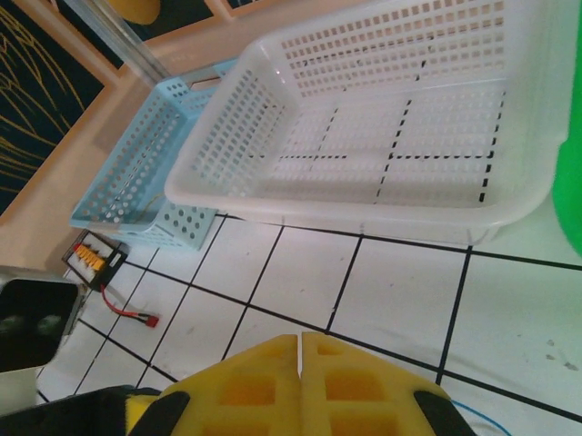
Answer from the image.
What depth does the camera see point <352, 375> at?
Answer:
around 7.0 cm
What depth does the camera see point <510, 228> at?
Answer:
around 29.2 cm
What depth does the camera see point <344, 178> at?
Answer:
around 40.7 cm
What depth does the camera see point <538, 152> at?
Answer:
around 20.7 cm
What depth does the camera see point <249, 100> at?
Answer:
around 46.4 cm
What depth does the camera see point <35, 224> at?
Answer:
around 63.5 cm
